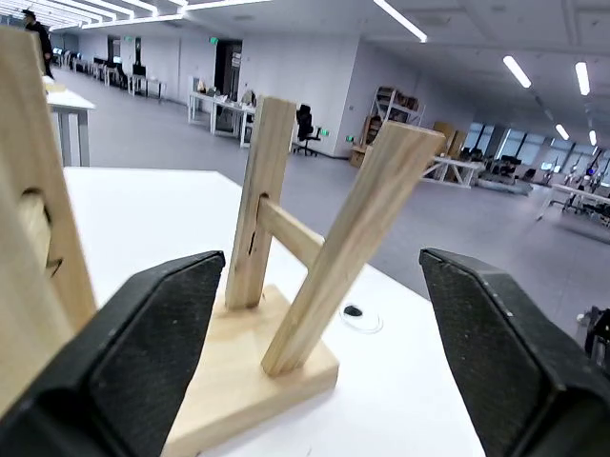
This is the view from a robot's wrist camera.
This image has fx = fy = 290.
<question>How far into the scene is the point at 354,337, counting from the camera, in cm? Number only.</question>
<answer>35</answer>
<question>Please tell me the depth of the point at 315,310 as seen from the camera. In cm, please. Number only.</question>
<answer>20</answer>
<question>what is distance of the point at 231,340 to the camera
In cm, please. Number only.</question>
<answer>27</answer>
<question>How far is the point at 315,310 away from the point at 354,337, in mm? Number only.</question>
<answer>164</answer>
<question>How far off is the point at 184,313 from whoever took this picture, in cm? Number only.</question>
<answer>8</answer>
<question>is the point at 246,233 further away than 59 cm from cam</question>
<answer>No</answer>
